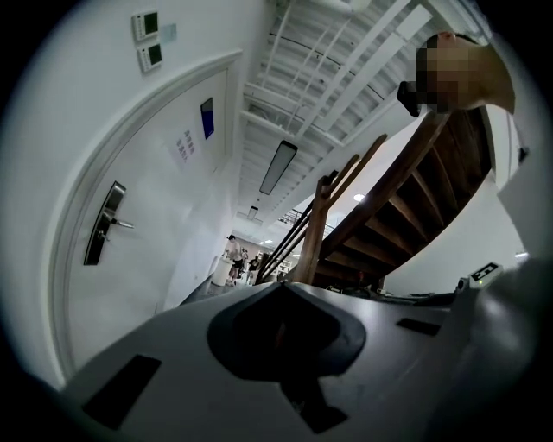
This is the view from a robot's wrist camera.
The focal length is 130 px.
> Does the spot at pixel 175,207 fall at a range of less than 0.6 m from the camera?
No
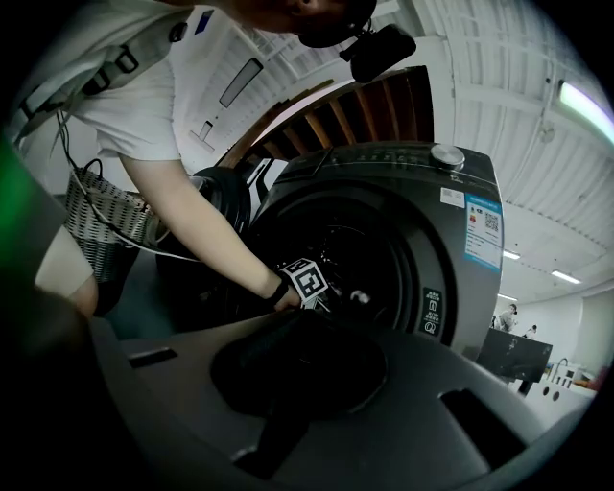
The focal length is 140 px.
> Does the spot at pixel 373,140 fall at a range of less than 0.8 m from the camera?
No
